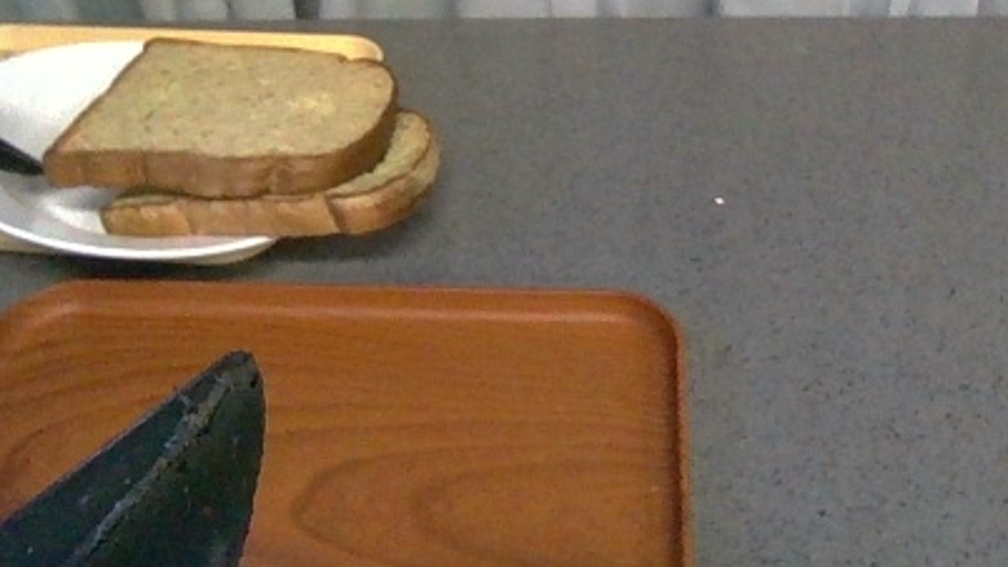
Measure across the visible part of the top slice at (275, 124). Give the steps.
Actual size ≈ 15.1 cm
Edges: (85, 109), (390, 134)
Size in pixels = √((390 − 85)² + (134 − 109)²) = 306 px
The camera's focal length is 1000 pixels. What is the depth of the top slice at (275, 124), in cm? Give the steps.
Depth = focal length × actual size / size in pixels = 1000 × 15.1 / 306 = 49.3 cm
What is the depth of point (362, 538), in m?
0.352
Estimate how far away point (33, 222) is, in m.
0.481
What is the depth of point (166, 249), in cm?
44.3
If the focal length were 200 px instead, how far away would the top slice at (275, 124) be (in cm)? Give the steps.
Depth = focal length × actual size / size in pixels = 200 × 15.1 / 306 = 9.9 cm
